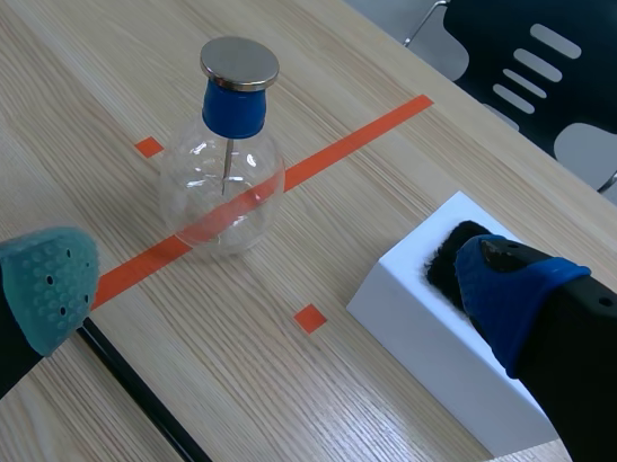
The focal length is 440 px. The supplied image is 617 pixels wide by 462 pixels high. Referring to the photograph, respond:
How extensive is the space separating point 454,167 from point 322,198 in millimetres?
170

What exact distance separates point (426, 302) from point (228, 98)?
18.1cm

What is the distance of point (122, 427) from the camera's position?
280 millimetres

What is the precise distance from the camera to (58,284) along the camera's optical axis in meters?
0.10

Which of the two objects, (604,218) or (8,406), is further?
(604,218)

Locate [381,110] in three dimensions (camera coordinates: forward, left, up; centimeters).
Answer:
(52.2, -8.7, 14.2)

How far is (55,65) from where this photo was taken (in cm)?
44.4

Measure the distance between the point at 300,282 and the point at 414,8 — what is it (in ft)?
4.06

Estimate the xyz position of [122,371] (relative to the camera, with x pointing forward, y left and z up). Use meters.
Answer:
(0.286, 0.121, -0.091)

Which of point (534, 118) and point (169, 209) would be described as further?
point (534, 118)

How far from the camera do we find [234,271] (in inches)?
14.22

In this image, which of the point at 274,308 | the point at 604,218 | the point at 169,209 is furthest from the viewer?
the point at 604,218

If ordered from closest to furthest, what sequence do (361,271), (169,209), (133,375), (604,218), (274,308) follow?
(133,375) → (169,209) → (274,308) → (361,271) → (604,218)

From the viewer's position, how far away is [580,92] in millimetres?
901

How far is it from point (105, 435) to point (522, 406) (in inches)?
10.34

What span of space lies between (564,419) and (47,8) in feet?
1.96

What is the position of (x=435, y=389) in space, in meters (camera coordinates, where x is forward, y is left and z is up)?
(0.329, -0.096, -0.120)

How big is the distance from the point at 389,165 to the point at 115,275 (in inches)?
11.41

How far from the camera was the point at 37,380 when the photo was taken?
0.28 meters

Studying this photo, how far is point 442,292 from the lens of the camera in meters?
0.29

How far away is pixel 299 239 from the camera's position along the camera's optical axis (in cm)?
39.2

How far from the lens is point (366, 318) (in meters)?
0.35

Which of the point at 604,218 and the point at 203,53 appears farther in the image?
the point at 604,218
